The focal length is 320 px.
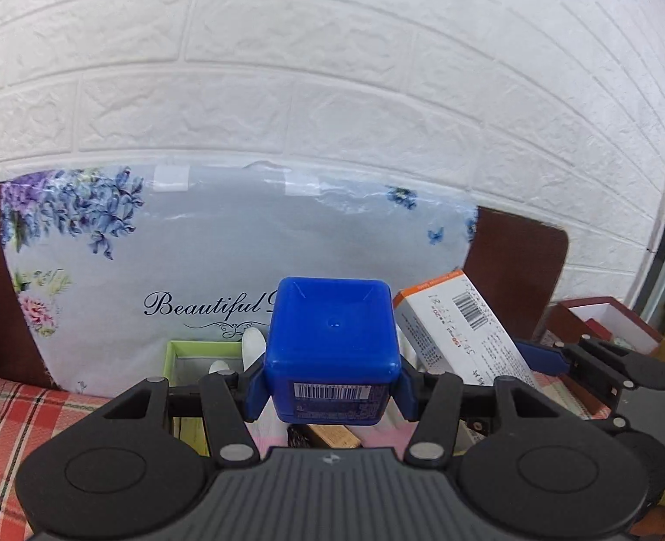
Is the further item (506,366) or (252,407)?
(506,366)

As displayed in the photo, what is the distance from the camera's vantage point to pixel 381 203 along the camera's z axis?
280 millimetres

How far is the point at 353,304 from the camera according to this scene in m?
0.139

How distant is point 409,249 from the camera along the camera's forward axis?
0.308 meters

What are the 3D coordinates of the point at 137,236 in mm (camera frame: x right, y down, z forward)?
(-162, -29, 232)

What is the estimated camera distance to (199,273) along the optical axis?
0.262 metres

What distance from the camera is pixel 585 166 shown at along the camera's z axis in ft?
1.166

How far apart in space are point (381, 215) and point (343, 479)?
0.253 metres

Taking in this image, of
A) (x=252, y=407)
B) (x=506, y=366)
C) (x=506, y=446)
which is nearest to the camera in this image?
(x=506, y=446)

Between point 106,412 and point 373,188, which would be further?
point 373,188

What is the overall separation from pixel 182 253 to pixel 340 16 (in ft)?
0.808

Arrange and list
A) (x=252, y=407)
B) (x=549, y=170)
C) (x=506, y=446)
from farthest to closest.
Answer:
1. (x=549, y=170)
2. (x=252, y=407)
3. (x=506, y=446)

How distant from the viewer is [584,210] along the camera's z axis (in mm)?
394

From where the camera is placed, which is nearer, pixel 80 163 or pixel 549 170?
pixel 80 163

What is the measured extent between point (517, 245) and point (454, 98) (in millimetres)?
194

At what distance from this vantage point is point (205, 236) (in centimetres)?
25.0

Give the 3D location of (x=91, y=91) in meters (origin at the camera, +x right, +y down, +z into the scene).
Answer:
(-0.204, -0.155, 0.184)

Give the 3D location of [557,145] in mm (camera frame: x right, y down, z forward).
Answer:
(297, -167, 327)

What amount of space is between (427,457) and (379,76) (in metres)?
0.287

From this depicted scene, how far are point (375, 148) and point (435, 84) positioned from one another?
0.092 metres

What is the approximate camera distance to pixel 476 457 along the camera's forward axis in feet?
0.175

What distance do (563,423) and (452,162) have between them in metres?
0.296

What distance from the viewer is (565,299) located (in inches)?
18.84
